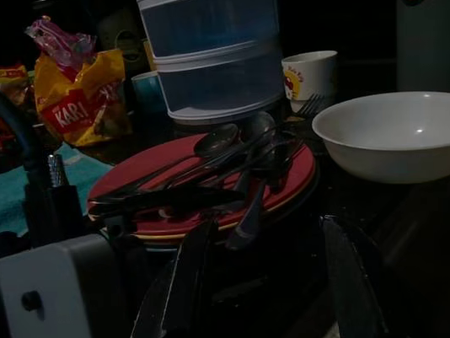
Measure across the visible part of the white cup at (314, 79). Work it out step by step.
True size ≈ 7.6 cm
Endpoints: (285, 83), (336, 77)
Apparent size = √((336 - 285)² + (83 - 77)²) = 51 px
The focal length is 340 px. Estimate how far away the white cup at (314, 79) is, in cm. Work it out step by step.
Distance from the camera = focal length · true size / apparent size = 340 · 7.6 / 51 = 50.7 cm
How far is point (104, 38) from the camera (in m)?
0.746
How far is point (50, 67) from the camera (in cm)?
56.8
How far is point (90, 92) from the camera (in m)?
0.565
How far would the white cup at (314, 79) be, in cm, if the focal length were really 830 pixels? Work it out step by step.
Distance from the camera = focal length · true size / apparent size = 830 · 7.6 / 51 = 123.7 cm
